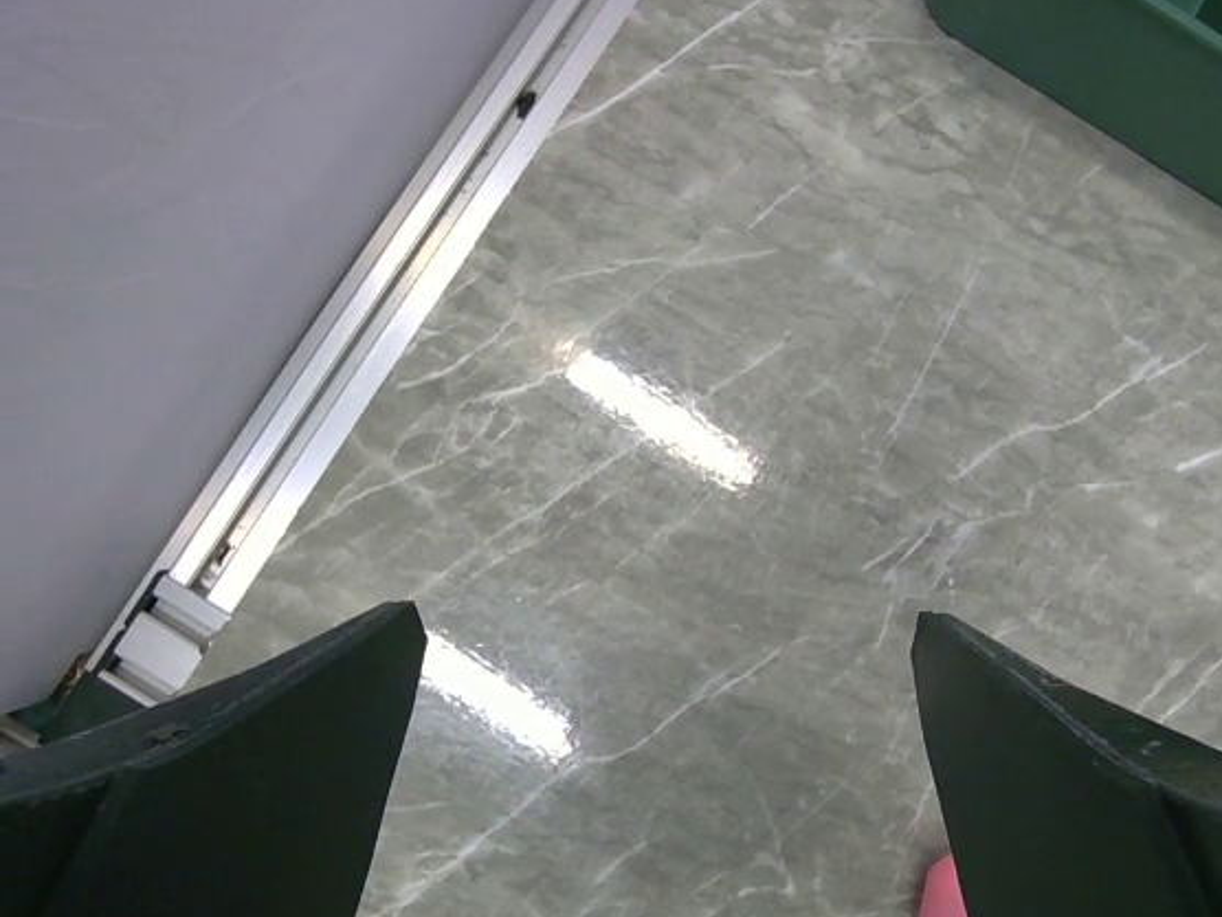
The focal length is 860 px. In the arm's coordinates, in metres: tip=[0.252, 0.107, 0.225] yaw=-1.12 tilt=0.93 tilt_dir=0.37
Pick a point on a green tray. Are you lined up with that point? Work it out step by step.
Green tray: at (1154, 69)
Going straight down, the gripper lands at: (639, 590)
Offset right in the image ~ 0.192 m
Offset up in the image ~ 0.201 m
Image right, in the arm's axes = (cos(yaw), sin(yaw)) = (cos(-1.12), sin(-1.12)) = (0.436, -0.900)
Image up, in the arm's axes = (-sin(yaw), cos(yaw)) = (0.900, 0.436)
Move = offset right * image right + offset up * image up = 0.192 * (0.436, -0.900) + 0.201 * (0.900, 0.436) = (0.265, -0.085) m
Goal = tip + move = (0.252, 0.107) + (0.265, -0.085) = (0.517, 0.022) m
Length of the move = sqrt(0.265**2 + (-0.085)**2) = 0.278 m
Lined up (within 0.02 m)? 0.278 >= 0.02, so no
